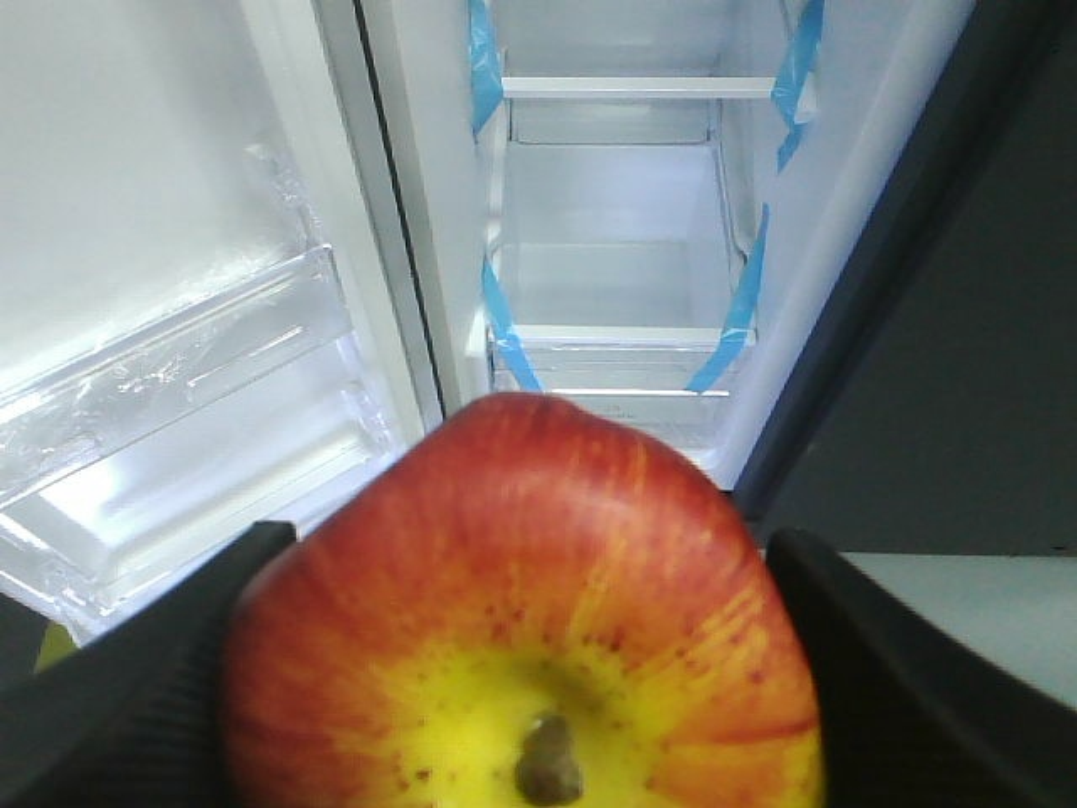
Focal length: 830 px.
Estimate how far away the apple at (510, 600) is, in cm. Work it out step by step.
Physical size ~ 5.9 cm
Edges: (241, 600), (779, 600)
Apparent size = 779 - 241 = 538 px
Distance from the camera = focal length * physical size / apparent size = 830 * 5.9 / 538 = 9.1 cm
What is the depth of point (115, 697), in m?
0.073
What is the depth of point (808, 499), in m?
0.981
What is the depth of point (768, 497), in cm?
101.0
